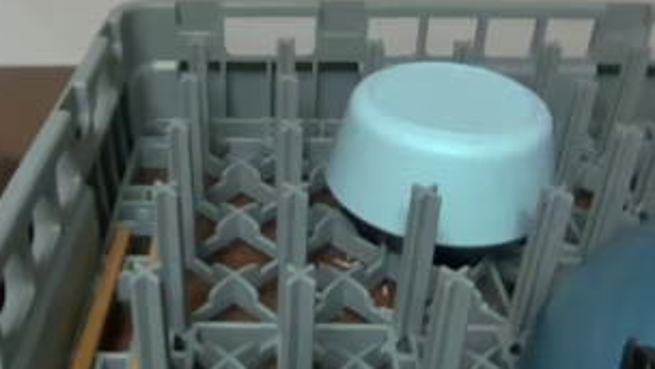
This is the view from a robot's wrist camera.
What's the distance between the pale blue-white bowl seen at <447, 160> and the point at <332, 225>?
3.6 inches
How far does the pale blue-white bowl seen at <447, 160> lie from the point of view of this shot?
12.4 inches
Give me the range from the camera to the point at <651, 365>.
3.6 inches
How far away does the point at <42, 14> sit from the point where this was shot?
22.5 inches
Which lies at a shorter distance from the camera: the point at <565, 117> or the point at <332, 225>?
the point at <332, 225>
